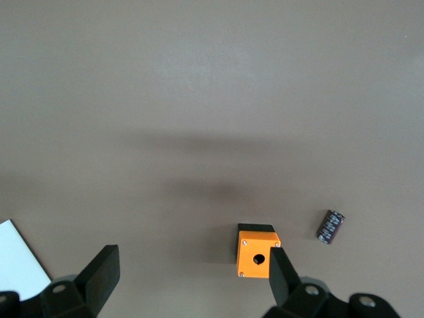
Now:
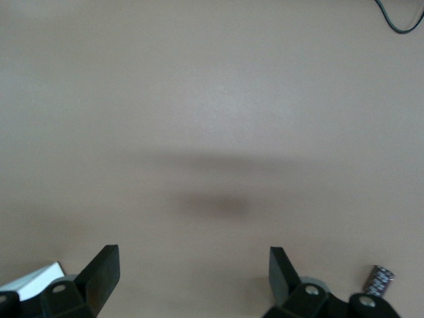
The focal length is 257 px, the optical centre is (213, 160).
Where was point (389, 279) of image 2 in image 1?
[340, 222]
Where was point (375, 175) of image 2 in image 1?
[331, 121]
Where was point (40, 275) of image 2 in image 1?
out of view
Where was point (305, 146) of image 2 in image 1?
[263, 92]
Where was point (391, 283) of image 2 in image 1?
[342, 225]
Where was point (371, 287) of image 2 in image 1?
[324, 230]
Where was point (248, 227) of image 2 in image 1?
[206, 177]
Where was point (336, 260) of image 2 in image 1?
[292, 206]
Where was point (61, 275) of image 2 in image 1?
[16, 232]
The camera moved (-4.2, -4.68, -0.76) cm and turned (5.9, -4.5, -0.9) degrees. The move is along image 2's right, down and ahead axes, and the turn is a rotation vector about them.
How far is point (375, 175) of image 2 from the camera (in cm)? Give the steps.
Match in image 1: (331, 121)
Lens distortion: small
Without the rotation = (331, 121) rotated by (-5.9, 4.5, 0.9) degrees = (355, 149)
Shift in y = 149 - 175 = -26 px
Pixels from centre = 149 - 160 = -11 px
Depth = (focal length * move down - pixels from centre * move ahead) / shift = (257 * (-4.68) - (-11) * (-0.76)) / (-26) = (-1202.76 - 8.36) / (-26) = -1211.12 / (-26) = 46.6 cm
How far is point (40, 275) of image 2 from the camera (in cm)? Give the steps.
Match in image 1: out of view, so can't triangulate
Estimated depth ~ 48.5 cm
